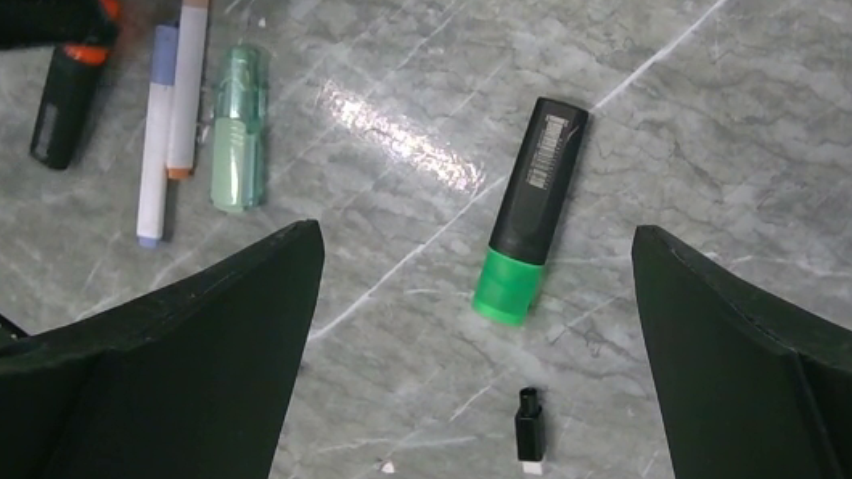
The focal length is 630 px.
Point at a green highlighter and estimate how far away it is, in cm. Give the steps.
Position in the image: (545, 161)
Opposite edges: (498, 320), (562, 102)
Size in pixels = sqrt((562 - 498)^2 + (320 - 102)^2) = 227 px
Physical size ≈ 10.4 cm
Distance from the camera = focal length * physical size / size in pixels = 630 * 10.4 / 227 = 28.9 cm
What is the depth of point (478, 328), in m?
0.315
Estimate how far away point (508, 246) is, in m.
0.287
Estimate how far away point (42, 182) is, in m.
0.376
